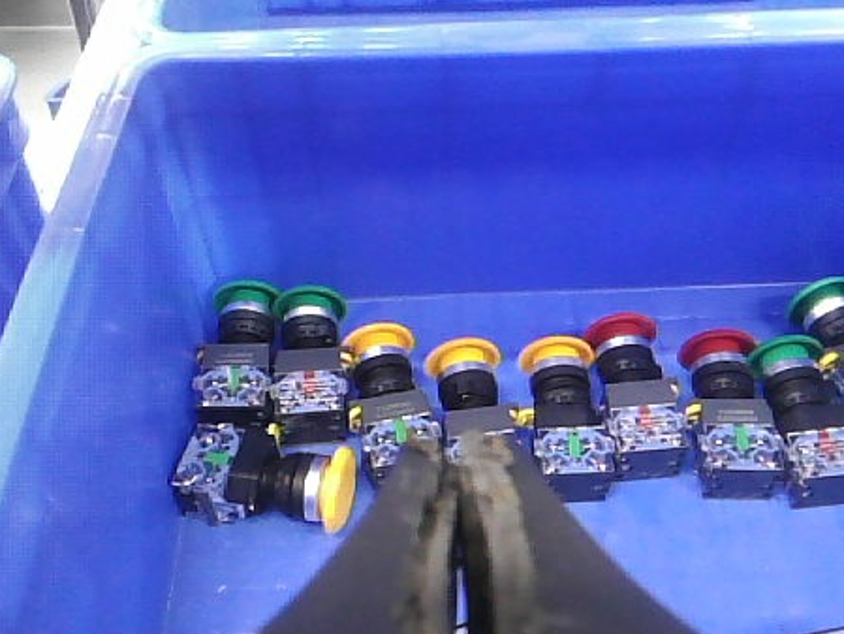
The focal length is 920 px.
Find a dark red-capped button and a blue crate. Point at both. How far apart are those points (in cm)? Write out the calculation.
Dark red-capped button: at (722, 339), depth ≈ 45.9 cm
Blue crate: at (600, 166), depth ≈ 45.3 cm
Offset in the image plane ≈ 10.5 cm
Depth offset = 45.9 - 45.3 = 0.6 cm
Straight-line distance = √(offset in the image plane² + depth offset²) = √(10.5² + 0.6²) = 10.5 cm
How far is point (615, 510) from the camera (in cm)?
42.9
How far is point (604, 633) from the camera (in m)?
0.070
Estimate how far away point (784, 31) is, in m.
0.416
